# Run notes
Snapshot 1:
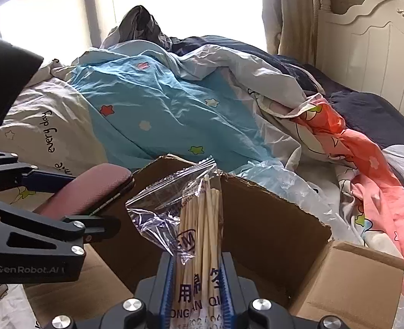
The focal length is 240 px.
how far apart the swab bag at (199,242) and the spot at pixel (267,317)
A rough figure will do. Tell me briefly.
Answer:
Roughly 59 mm.
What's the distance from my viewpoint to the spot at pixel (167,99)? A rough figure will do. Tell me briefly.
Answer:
It's roughly 520 mm from the lens.
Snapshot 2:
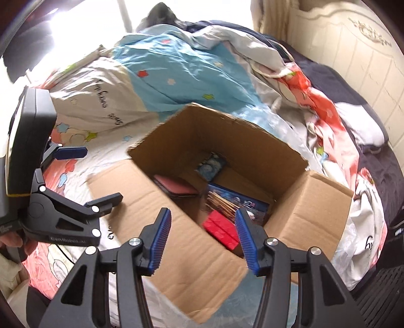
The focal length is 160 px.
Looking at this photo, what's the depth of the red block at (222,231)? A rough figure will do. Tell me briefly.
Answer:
Maybe 239 mm.
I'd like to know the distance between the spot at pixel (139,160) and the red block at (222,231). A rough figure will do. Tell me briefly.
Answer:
Roughly 186 mm in a straight line.
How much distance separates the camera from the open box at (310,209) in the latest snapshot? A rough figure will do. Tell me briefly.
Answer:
152 mm from the camera.
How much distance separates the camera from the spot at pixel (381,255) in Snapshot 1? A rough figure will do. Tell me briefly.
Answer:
150 mm.
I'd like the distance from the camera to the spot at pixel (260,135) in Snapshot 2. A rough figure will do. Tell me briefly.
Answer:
232 mm, roughly.
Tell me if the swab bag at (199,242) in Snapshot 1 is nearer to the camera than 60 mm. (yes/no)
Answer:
No
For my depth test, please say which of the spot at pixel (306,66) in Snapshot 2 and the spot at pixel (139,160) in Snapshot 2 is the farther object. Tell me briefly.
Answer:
Probably the spot at pixel (306,66) in Snapshot 2.
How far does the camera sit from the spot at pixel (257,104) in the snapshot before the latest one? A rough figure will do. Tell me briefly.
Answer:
540 mm.
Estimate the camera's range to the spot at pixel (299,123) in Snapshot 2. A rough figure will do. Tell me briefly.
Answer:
Estimated at 421 mm.
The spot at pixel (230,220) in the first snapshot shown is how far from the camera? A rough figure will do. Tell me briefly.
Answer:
The depth is 308 mm.
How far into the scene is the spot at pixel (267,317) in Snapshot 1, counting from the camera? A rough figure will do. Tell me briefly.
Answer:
Its depth is about 62 mm.
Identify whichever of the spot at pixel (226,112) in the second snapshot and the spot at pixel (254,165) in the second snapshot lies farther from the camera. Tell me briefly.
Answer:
The spot at pixel (226,112) in the second snapshot lies farther out.
